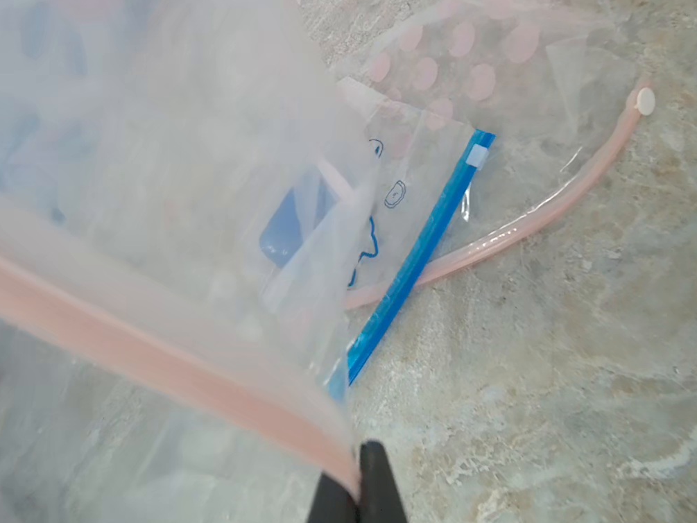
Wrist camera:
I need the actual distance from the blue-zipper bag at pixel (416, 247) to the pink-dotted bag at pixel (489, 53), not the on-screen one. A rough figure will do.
16 centimetres.
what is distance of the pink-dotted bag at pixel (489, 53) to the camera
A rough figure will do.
35 centimetres.
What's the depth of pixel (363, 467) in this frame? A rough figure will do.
9 centimetres.
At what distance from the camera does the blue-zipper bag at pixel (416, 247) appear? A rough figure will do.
33 centimetres.
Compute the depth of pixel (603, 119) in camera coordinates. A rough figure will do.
30 centimetres.
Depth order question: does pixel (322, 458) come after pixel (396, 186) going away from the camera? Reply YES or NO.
NO.
